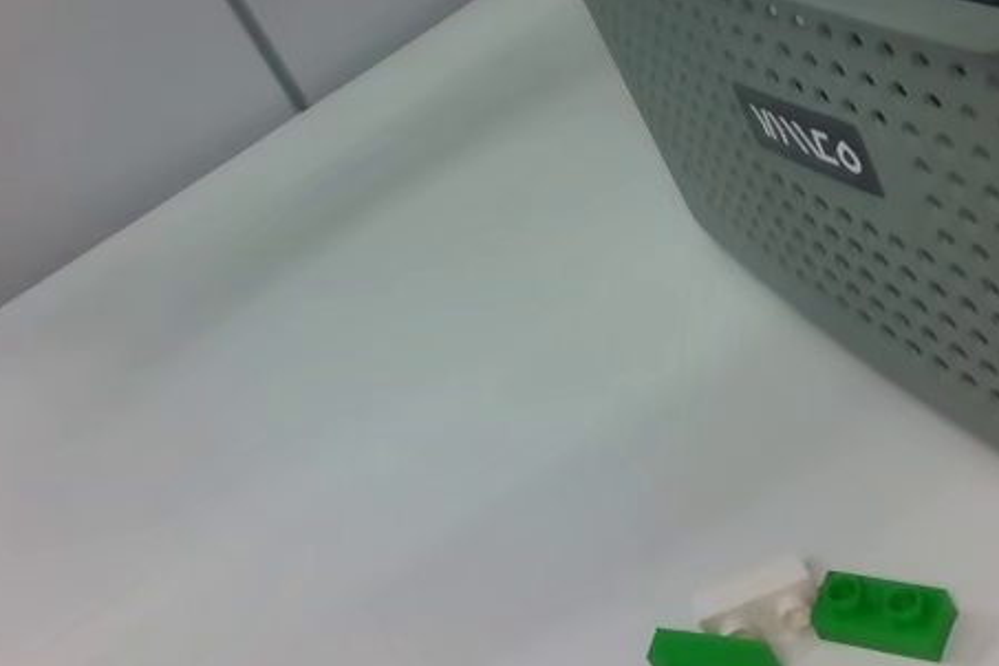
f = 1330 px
Q1. How wide should I open the fingers to get around the small green block at pixel [872, 614]?
A1. roughly 0.017 m

Q2. Measure longest side of the small green block at pixel [872, 614].
A2. roughly 0.033 m

